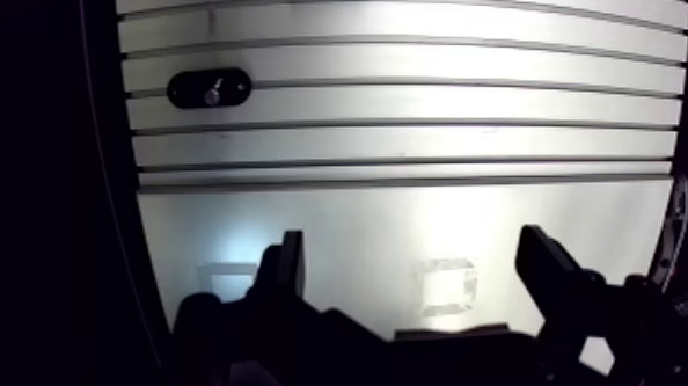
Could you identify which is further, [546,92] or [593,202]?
[593,202]

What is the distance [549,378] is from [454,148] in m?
0.488

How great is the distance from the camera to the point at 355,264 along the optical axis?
0.598m

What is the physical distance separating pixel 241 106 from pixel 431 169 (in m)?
0.249

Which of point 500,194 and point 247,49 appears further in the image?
point 500,194

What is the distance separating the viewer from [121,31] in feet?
1.551

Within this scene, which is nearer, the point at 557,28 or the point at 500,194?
the point at 557,28

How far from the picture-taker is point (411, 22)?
1.596 ft

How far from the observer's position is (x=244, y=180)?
1.820 ft

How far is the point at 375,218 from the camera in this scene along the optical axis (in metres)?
0.572

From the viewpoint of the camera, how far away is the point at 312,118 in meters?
0.528

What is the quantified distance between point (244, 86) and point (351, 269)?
279 millimetres

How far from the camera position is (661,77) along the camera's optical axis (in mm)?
511

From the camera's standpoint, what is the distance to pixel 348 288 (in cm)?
61.1

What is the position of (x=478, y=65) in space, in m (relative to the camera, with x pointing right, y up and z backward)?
(0.164, 0.154, -0.508)

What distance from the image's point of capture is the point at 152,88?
19.91 inches

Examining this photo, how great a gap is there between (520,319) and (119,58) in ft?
2.265

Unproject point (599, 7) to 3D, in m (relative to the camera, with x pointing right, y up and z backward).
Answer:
(0.336, 0.241, -0.476)

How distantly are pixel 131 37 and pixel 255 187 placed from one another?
0.248m

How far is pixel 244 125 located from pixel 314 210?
137mm

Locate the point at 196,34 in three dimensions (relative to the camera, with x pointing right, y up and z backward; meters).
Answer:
(-0.174, 0.188, -0.482)
